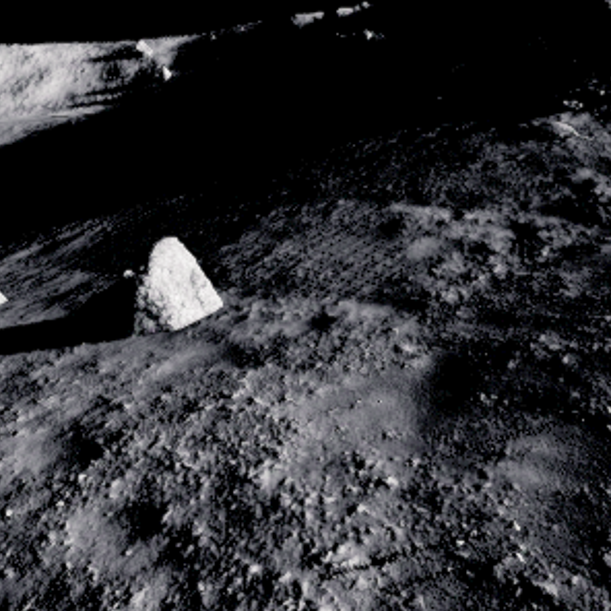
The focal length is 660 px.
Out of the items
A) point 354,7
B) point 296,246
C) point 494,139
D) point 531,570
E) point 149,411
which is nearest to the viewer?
point 531,570

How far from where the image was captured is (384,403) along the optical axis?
5.27 metres

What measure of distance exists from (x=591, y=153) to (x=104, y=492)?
37.8 ft

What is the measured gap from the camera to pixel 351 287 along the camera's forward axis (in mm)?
8815

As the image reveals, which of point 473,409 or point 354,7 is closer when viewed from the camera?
point 473,409

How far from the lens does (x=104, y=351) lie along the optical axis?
7865 mm

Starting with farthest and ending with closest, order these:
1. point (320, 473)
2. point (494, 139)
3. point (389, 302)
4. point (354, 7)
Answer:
point (354, 7) → point (494, 139) → point (389, 302) → point (320, 473)

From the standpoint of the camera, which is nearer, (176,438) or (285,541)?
(285,541)

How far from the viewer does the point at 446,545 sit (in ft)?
11.3

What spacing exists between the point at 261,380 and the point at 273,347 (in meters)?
0.95

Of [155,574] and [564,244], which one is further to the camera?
[564,244]

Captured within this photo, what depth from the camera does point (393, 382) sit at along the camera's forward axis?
5641 mm

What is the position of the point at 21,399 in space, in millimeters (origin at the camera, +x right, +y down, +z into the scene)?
(-2921, 983, 6619)

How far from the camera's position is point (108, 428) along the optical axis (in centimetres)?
554

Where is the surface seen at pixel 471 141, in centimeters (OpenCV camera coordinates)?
(370, -357, 1552)

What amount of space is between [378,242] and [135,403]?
18.0ft

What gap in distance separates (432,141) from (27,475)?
45.3ft

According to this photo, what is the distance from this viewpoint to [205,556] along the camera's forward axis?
3622mm

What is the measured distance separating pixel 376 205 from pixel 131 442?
853 centimetres

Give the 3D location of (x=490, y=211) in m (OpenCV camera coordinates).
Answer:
(3.01, -1.47, 11.20)

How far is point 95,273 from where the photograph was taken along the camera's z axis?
13.5 meters

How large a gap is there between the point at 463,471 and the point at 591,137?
1166 centimetres

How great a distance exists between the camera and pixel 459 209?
11.5 metres
